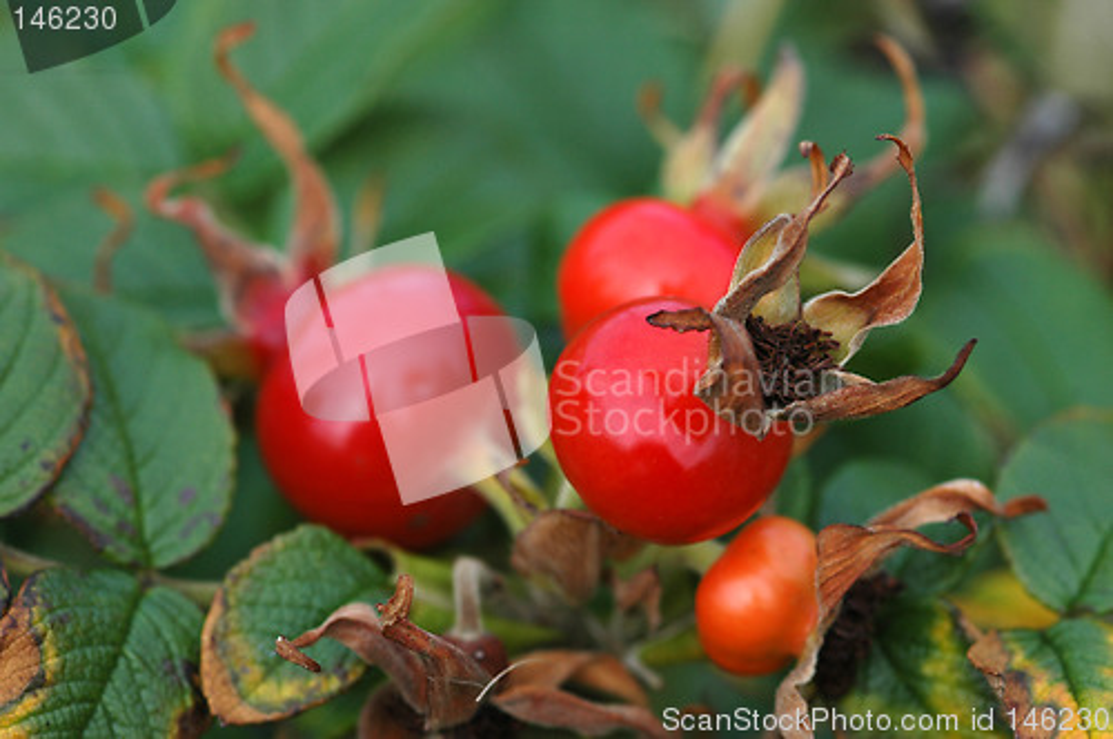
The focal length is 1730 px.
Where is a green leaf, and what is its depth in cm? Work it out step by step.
Pixel: (145, 441)
Edges: (125, 303), (161, 566)
Span in pixels = √((161 - 125)² + (566 - 303)²) = 265 px
Physical span ≈ 2.5 cm
Depth = focal length · physical span / span in pixels = 1730 · 2.5 / 265 = 16.3 cm
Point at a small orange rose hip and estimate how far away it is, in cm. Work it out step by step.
Pixel: (760, 597)
Edges: (733, 671), (789, 519)
Span in pixels = √((789 - 733)² + (671 - 519)²) = 162 px
Physical span ≈ 1.3 cm
Depth = focal length · physical span / span in pixels = 1730 · 1.3 / 162 = 13.9 cm
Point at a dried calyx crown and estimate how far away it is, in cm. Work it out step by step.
Pixel: (811, 332)
Edges: (724, 417), (918, 185)
Span in pixels = √((918 - 724)² + (417 - 185)²) = 302 px
Physical span ≈ 2.4 cm
Depth = focal length · physical span / span in pixels = 1730 · 2.4 / 302 = 13.7 cm
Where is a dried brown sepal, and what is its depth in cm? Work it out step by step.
Pixel: (297, 161)
Edges: (230, 27), (330, 265)
Span in pixels = √((330 - 230)² + (265 - 27)²) = 258 px
Physical span ≈ 2.8 cm
Depth = focal length · physical span / span in pixels = 1730 · 2.8 / 258 = 18.8 cm
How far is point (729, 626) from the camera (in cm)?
14.5
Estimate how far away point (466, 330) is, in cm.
17.0
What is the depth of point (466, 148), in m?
0.24
